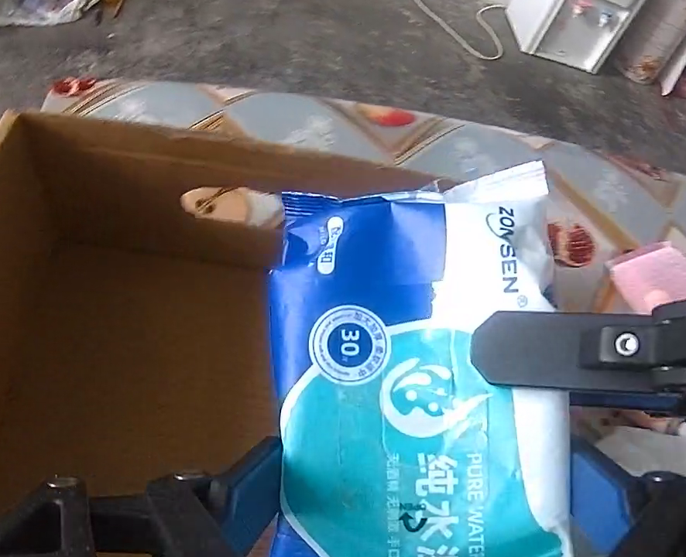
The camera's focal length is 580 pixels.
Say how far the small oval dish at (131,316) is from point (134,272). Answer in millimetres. I can't tell, because I don't see any small oval dish.
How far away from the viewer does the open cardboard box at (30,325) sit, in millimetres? 317 millimeters
